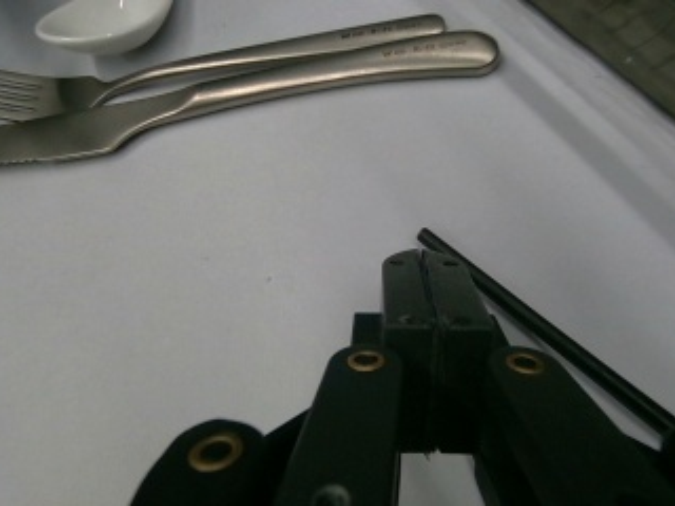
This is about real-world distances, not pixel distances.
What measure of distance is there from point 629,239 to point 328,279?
0.084 m

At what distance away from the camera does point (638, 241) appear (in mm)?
118

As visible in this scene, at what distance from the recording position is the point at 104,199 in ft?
0.528

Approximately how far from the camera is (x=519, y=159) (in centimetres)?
13.6

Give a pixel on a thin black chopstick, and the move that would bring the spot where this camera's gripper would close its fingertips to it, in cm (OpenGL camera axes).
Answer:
(549,336), offset (3.6, -1.5, -0.1)

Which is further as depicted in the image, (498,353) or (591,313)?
(591,313)

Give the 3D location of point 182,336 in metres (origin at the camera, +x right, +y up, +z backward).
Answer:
(-0.044, -0.024, -0.133)

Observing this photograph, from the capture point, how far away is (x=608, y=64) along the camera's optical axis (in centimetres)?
14.2

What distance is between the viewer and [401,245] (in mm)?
132

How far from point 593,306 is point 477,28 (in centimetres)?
10.9

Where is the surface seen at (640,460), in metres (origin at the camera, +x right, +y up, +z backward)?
(0.033, -0.022, -0.047)

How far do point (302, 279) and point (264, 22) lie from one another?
115 mm

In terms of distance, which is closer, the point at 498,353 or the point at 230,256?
the point at 498,353

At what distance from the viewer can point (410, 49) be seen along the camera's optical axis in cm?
15.9

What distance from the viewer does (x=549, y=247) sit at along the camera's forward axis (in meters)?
0.123

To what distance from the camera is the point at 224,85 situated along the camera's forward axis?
0.166 m

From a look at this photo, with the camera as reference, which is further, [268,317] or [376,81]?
[376,81]

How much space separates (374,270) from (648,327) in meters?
0.072
